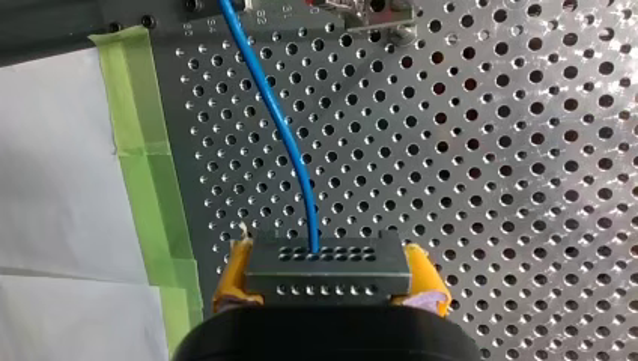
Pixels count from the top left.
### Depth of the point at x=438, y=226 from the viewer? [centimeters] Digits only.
33.2

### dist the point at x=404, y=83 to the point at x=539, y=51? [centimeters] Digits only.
8.6

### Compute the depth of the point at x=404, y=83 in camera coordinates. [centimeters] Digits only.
31.3

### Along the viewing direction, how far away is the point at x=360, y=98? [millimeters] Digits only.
323

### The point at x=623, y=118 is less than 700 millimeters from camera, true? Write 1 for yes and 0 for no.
1

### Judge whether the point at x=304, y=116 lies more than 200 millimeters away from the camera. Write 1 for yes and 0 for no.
1

